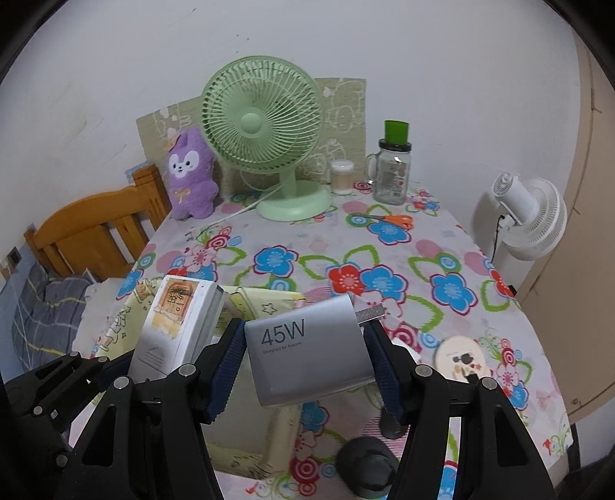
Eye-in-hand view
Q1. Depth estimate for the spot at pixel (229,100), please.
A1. It's roughly 290mm from the lens.

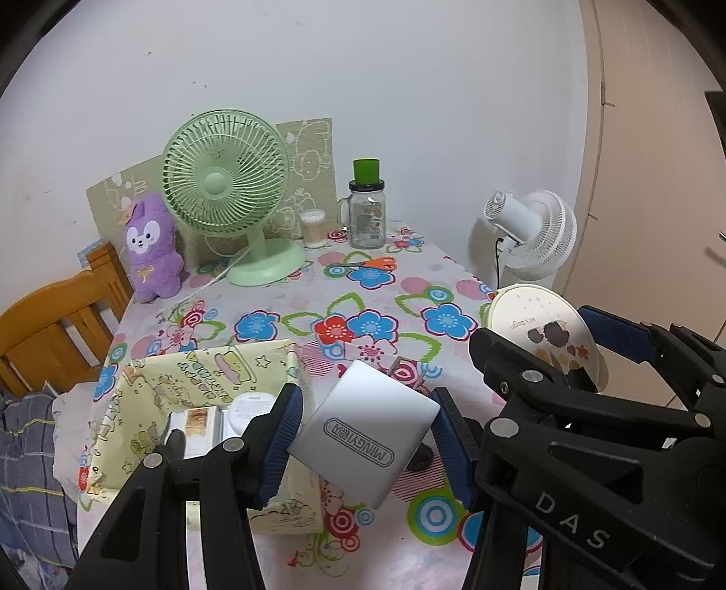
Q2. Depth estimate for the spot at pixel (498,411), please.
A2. It's roughly 276mm from the lens.

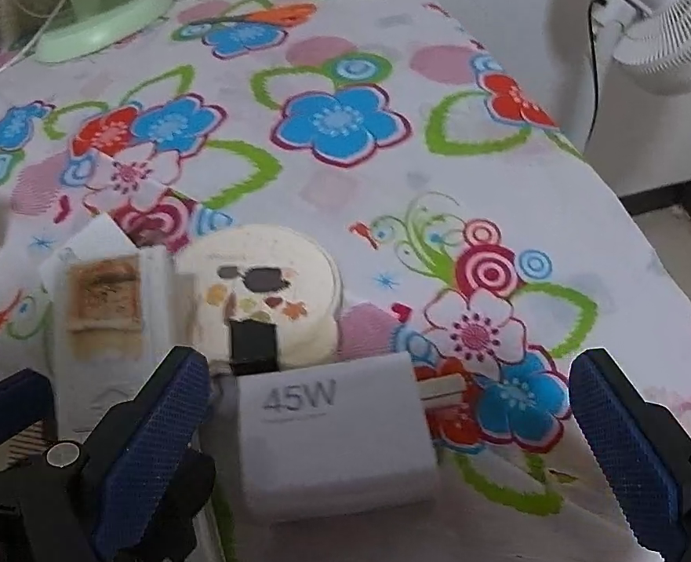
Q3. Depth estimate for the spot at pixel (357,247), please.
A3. It's roughly 213mm from the lens.

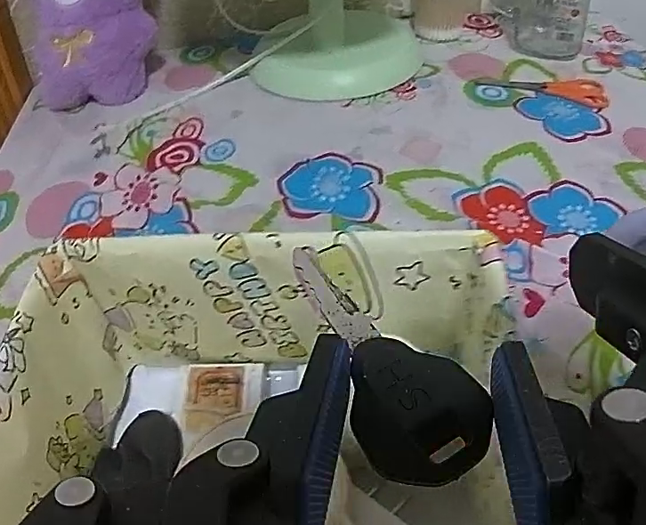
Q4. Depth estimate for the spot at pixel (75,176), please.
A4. It's roughly 430mm from the lens.

